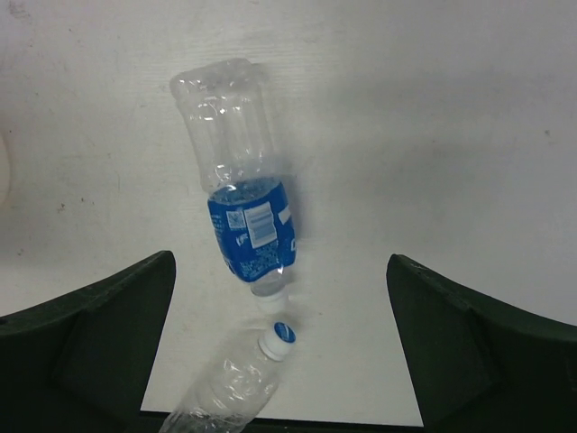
1. In a depth visualization where nearer surfaces are drawn brighter, which would appear brighter, the blue label at pixel x=253, y=227 or the bottle at pixel x=229, y=394?
The blue label
2. If the items were numbered upward starting from the bottom of the picture, which of the blue label at pixel x=253, y=227 or the bottle at pixel x=229, y=394 gets the larger number?
The blue label
